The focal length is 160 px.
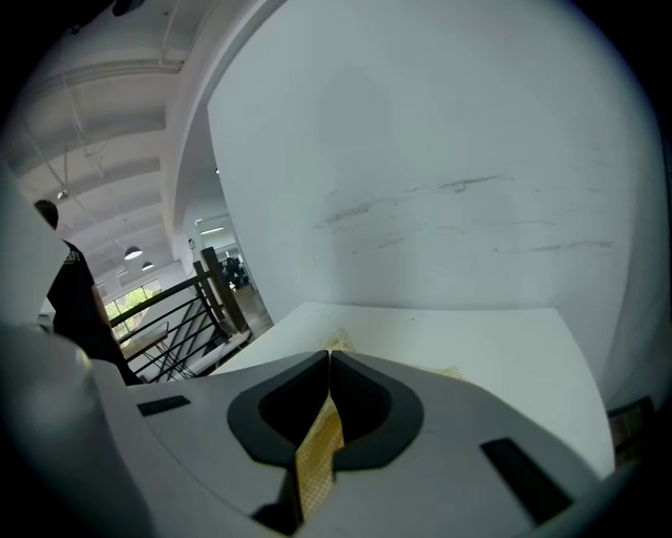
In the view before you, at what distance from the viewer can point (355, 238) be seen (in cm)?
43.6

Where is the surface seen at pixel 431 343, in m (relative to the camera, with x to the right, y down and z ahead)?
(0.206, 0.150, 0.281)

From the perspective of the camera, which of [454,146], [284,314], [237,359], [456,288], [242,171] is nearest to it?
[454,146]

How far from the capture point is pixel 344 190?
39.9cm

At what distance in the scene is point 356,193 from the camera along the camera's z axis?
0.385 metres

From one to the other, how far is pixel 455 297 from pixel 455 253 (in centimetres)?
11.1

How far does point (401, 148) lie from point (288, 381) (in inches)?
16.84

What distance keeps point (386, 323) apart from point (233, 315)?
2.169 m

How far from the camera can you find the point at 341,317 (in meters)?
0.479

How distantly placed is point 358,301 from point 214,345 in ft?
7.661

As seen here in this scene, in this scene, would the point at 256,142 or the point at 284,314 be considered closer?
the point at 256,142

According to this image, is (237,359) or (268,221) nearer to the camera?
(237,359)

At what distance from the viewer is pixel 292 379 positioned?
0.232 ft

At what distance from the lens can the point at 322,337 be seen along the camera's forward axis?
416 millimetres

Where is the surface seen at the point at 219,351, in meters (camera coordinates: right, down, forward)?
(-1.450, 1.047, 1.678)

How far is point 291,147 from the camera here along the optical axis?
42.8 centimetres

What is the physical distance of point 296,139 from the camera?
405mm

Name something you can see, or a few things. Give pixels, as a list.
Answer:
- dark railing (200, 305)
